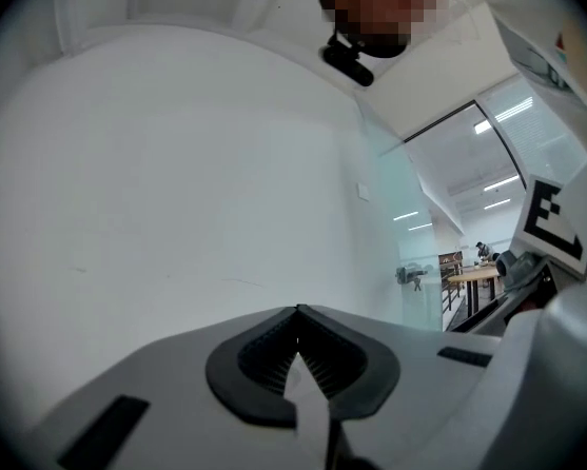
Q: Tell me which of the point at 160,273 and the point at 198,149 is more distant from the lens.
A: The point at 198,149 is further away.
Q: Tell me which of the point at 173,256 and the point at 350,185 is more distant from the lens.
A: The point at 350,185 is further away.
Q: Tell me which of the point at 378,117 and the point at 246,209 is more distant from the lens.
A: The point at 378,117 is further away.
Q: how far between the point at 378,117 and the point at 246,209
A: About 146 cm, straight-line.
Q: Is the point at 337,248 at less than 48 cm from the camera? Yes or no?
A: no
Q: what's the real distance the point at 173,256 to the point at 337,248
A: About 57 cm apart.
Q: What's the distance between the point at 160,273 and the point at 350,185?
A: I get 84 cm.
